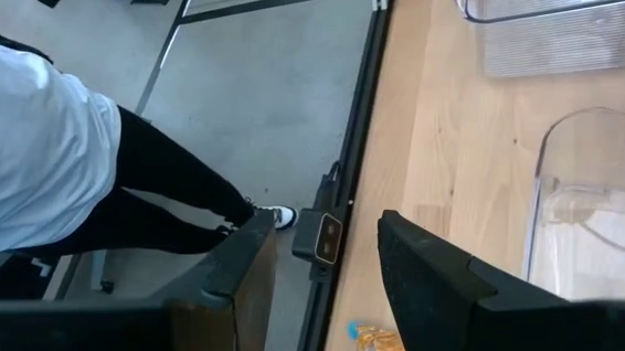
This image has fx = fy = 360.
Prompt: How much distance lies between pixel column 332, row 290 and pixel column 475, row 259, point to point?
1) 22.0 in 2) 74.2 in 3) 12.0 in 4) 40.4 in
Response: 3) 12.0 in

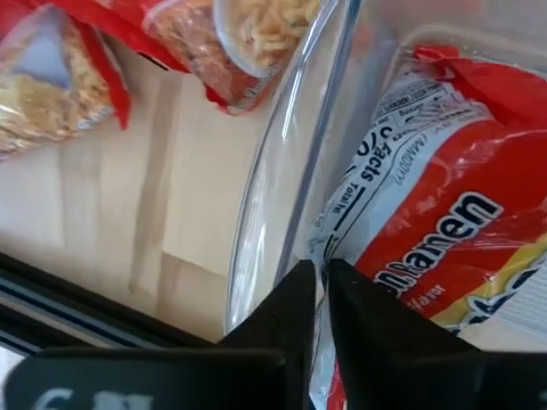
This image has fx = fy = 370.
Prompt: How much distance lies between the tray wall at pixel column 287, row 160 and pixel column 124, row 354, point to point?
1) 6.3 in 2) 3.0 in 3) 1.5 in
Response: 1) 6.3 in

